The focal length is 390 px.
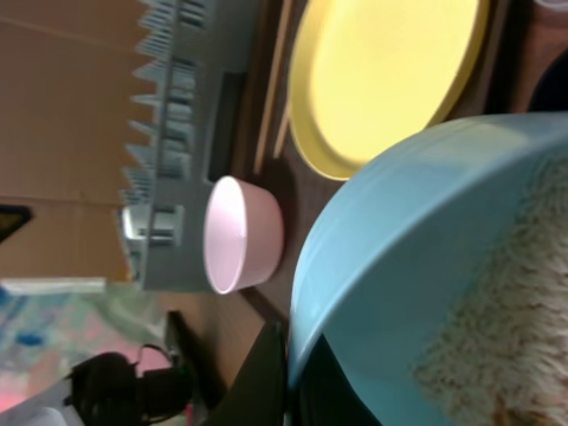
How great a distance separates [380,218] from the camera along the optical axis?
78mm

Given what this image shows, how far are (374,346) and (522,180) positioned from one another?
71 mm

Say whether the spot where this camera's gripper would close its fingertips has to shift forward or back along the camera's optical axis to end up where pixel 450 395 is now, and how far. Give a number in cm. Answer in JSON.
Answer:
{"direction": "forward", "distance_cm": 3.4}

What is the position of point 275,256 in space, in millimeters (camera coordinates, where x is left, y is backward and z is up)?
(9, -368, -41)

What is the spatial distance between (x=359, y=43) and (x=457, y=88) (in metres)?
0.112

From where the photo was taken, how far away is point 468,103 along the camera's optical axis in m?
0.201

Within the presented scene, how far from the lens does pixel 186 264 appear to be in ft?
1.743

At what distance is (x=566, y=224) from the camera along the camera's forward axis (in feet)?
0.393

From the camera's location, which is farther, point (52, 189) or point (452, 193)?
point (52, 189)

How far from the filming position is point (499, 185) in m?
0.119

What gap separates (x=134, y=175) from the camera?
79.3 centimetres

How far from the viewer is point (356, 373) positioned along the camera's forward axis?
12.5 centimetres

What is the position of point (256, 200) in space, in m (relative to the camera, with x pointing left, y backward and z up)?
(0.026, -0.361, 0.012)

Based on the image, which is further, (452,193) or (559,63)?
(559,63)

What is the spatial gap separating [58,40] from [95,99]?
14.1 cm

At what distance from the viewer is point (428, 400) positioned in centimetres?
12.9

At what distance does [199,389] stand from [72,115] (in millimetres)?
713

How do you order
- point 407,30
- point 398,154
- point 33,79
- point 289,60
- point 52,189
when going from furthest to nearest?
point 52,189
point 33,79
point 289,60
point 407,30
point 398,154

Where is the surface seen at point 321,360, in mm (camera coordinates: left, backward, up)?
(-7, -71, -27)

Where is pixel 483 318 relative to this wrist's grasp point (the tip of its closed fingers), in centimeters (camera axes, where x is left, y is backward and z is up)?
(-6.8, -3.4, -0.1)

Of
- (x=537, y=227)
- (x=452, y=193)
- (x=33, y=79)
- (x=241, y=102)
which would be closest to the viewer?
(x=452, y=193)

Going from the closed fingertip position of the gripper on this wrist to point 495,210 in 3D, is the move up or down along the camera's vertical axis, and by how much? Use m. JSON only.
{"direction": "up", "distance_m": 0.035}

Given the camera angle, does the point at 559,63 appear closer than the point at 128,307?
Yes

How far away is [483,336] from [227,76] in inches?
17.66

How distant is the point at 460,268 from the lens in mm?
127

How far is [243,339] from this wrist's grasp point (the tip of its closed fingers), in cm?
37.6

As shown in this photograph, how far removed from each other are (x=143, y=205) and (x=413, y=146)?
0.582 meters
